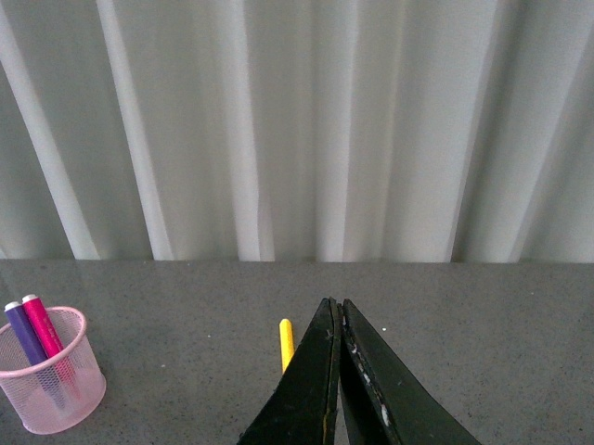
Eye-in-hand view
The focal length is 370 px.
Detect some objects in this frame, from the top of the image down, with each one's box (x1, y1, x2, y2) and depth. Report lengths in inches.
- pink marker: [22, 295, 80, 397], 14.7 in
- purple marker: [5, 301, 65, 409], 14.3 in
- pink mesh cup: [0, 307, 106, 435], 13.8 in
- yellow marker: [279, 319, 294, 374], 18.9 in

